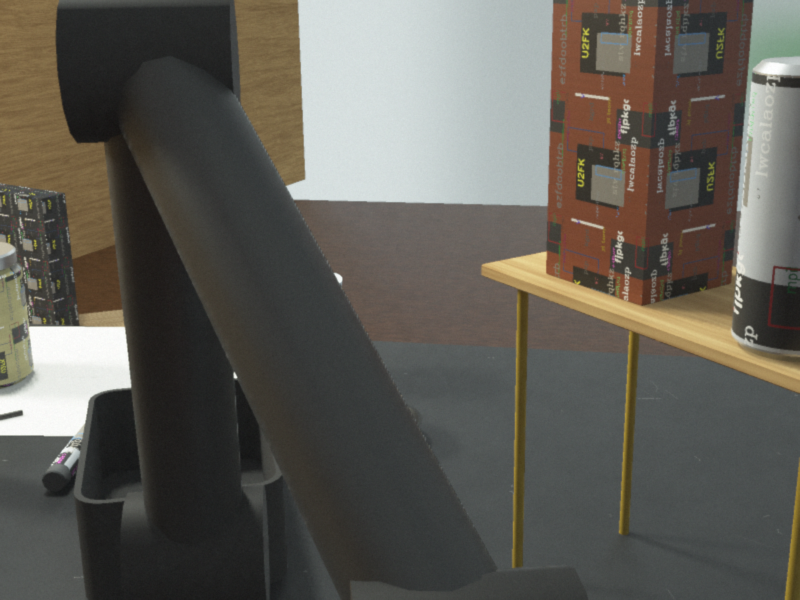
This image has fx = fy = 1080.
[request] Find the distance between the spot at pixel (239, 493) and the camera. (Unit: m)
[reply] approximately 0.520 meters
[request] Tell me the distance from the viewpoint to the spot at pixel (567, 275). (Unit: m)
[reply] approximately 0.628 meters
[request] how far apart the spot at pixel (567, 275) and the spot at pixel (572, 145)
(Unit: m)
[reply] approximately 0.076 meters
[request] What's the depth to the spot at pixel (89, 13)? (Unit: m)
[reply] approximately 0.420 meters
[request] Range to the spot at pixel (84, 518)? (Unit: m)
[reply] approximately 0.674 meters
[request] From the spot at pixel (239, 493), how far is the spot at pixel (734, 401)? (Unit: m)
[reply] approximately 0.603 meters
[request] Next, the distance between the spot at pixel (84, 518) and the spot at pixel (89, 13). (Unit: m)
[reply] approximately 0.362 meters
